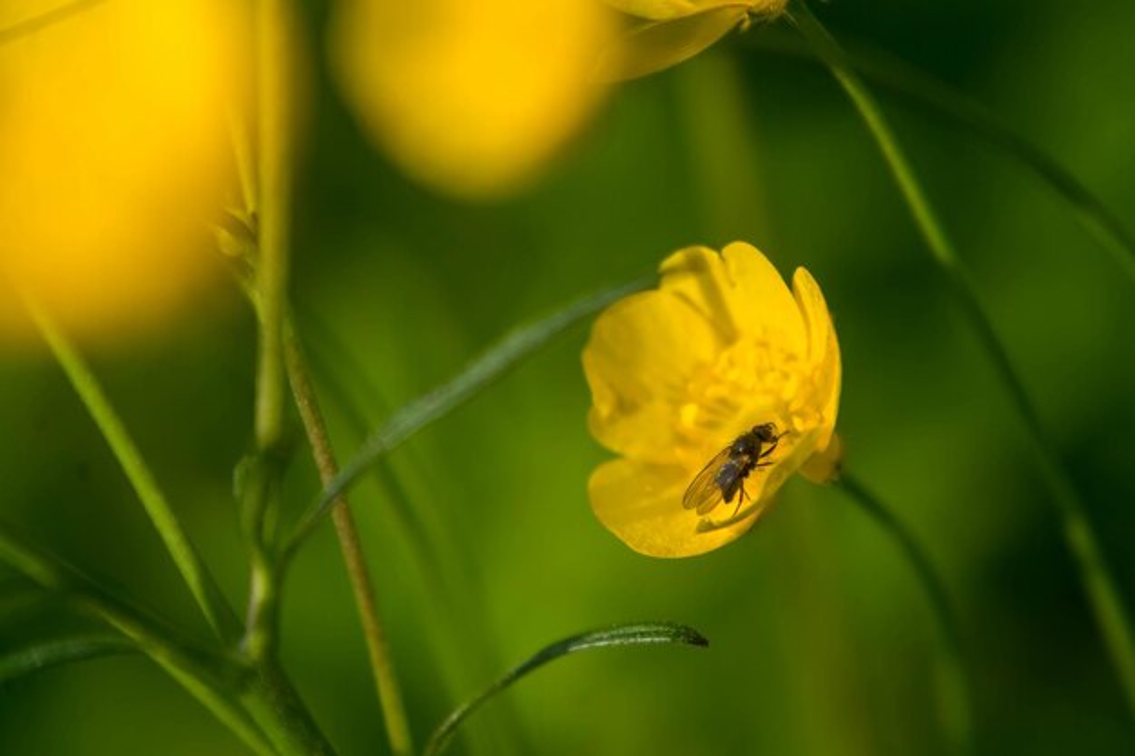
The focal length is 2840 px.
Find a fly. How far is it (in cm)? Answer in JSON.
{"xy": [731, 470], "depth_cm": 15.9}
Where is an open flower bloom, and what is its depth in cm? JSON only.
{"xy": [708, 396], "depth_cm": 16.3}
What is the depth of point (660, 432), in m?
0.162
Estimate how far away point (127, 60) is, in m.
0.210
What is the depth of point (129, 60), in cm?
21.0
